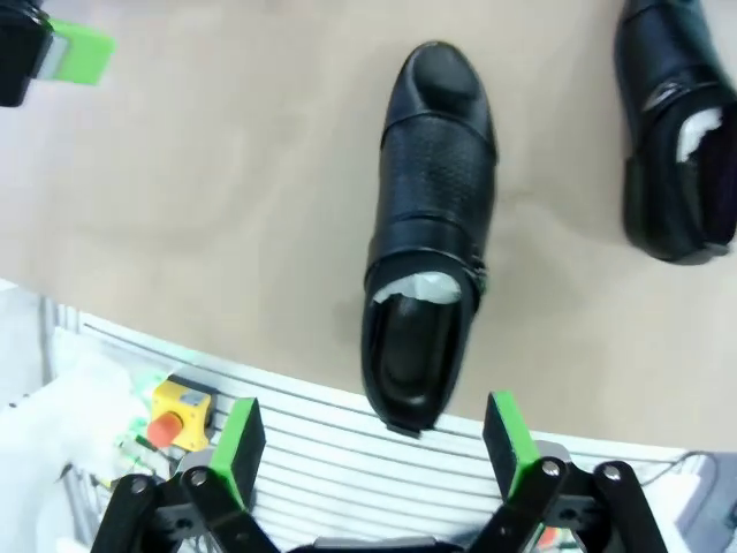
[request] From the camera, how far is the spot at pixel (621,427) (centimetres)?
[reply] 33.4 centimetres
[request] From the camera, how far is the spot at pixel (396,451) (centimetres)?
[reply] 51.1 centimetres
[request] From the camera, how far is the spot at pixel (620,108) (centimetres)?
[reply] 27.7 centimetres
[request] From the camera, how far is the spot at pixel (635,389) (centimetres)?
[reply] 32.5 centimetres
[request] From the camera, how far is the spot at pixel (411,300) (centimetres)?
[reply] 24.7 centimetres
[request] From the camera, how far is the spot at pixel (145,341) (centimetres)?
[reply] 52.0 centimetres
